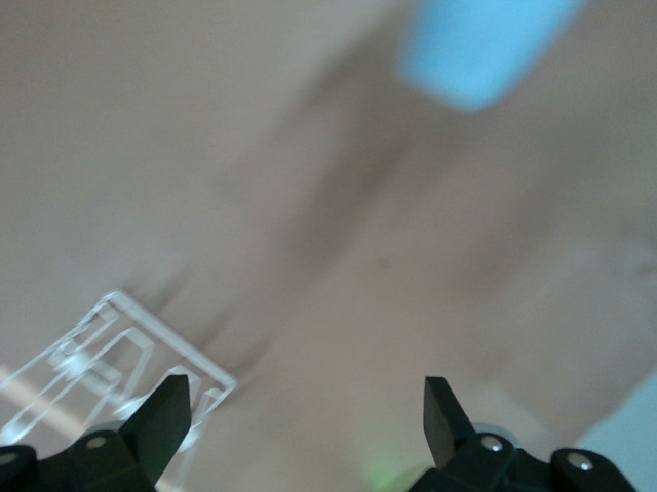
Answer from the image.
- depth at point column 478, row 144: 59 cm
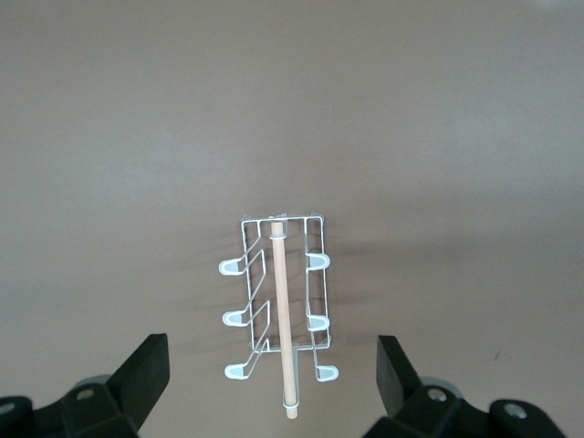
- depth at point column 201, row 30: 56 cm
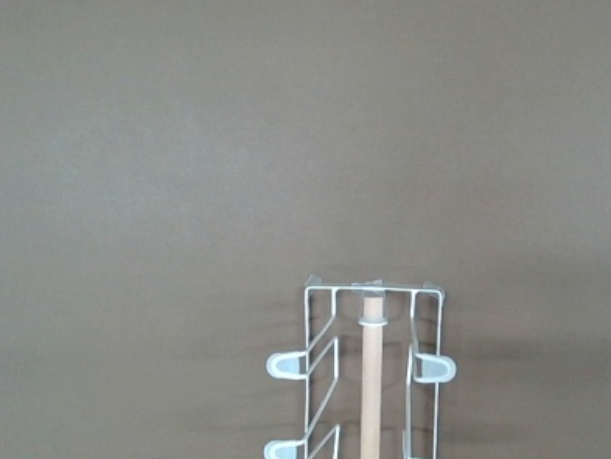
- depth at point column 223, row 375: 61 cm
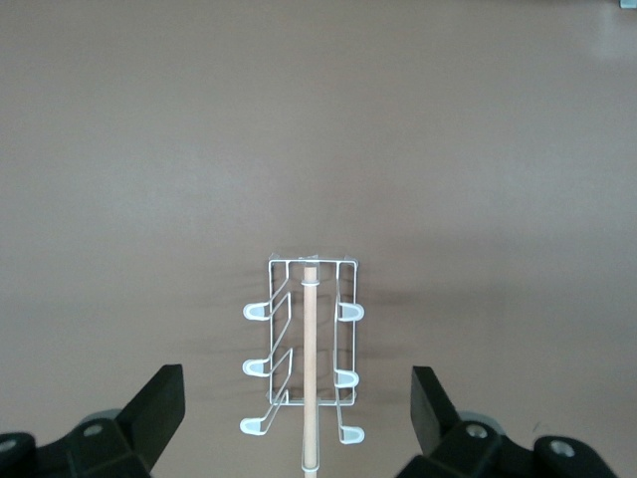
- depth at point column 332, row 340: 60 cm
